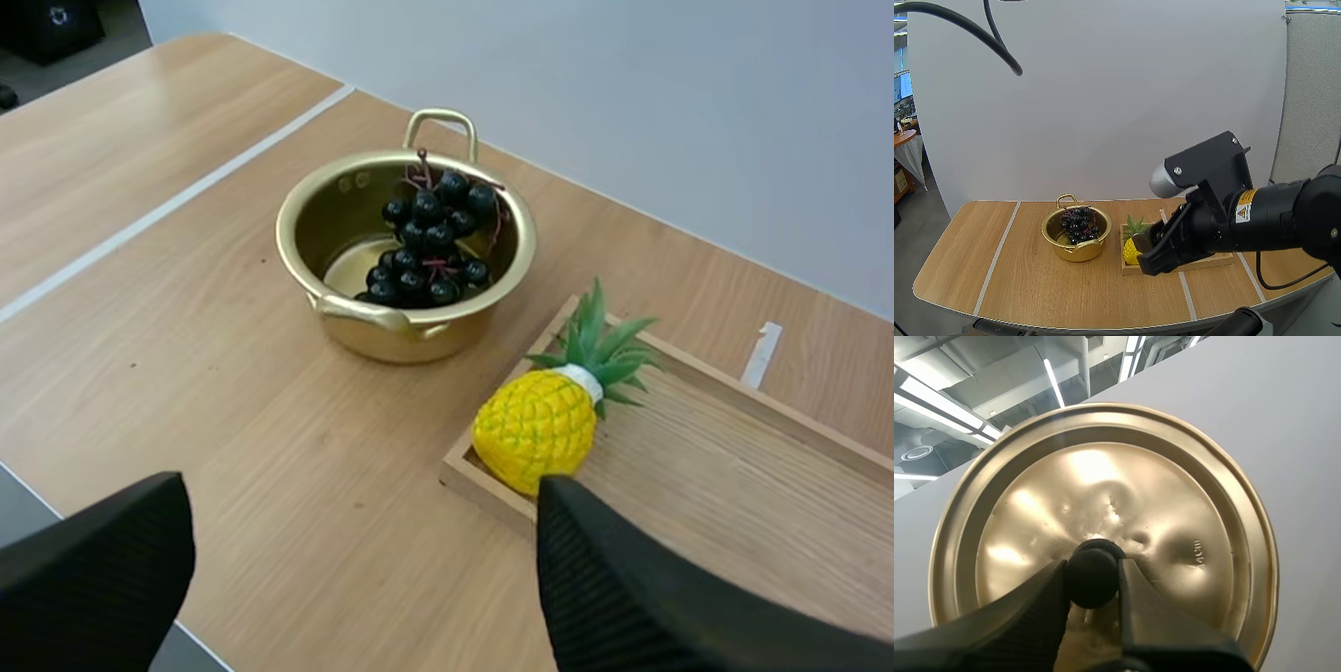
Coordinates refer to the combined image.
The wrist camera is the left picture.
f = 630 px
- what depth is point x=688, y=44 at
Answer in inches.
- 16.9 in.
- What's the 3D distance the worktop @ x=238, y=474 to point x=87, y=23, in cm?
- 221.4 cm.
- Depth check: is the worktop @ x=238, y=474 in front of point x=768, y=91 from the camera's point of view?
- Yes.
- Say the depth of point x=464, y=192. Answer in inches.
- 16.8 in.
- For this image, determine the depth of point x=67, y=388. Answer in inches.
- 15.2 in.
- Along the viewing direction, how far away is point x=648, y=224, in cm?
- 52.6 cm.
